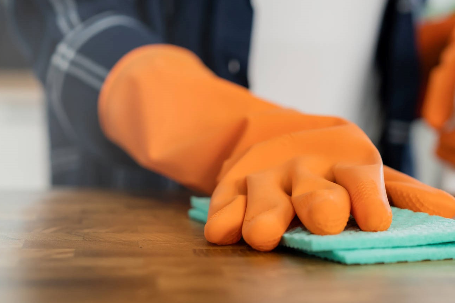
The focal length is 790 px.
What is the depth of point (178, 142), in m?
0.471
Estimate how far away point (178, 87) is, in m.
0.488
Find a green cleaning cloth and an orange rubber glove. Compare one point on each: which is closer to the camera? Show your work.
Green cleaning cloth: at (396, 239), depth ≈ 33.4 cm
Orange rubber glove: at (252, 152), depth ≈ 40.8 cm
Depths: 33.4 < 40.8
Closer: green cleaning cloth
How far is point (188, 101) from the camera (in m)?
0.483
